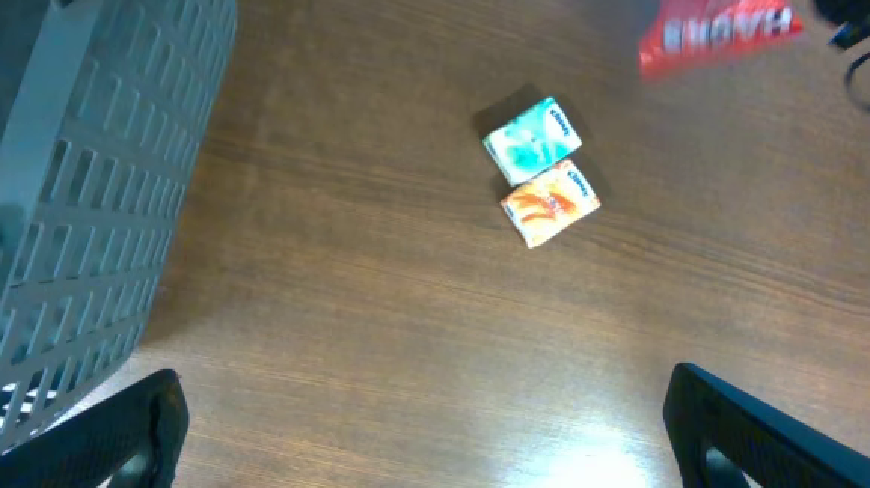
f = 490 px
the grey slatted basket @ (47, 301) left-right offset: Left: 18.6 centimeters
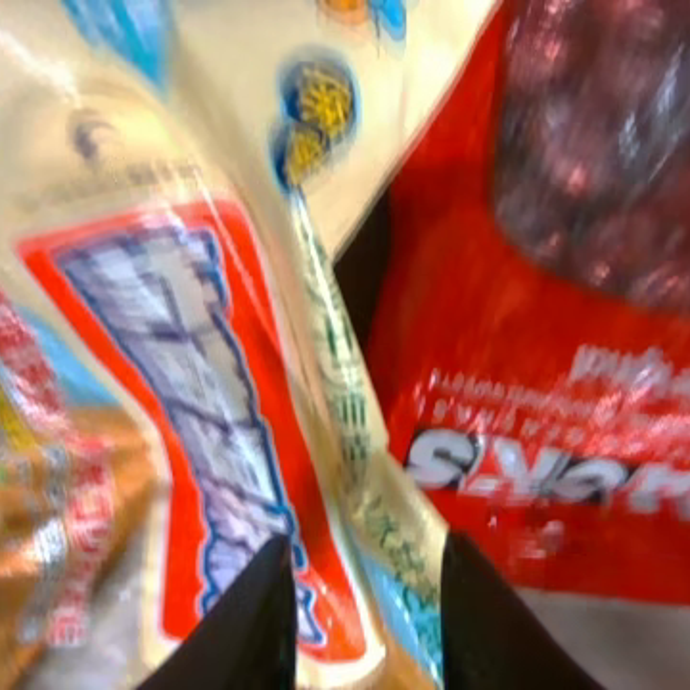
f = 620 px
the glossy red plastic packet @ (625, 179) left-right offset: Right: 5.2 centimeters
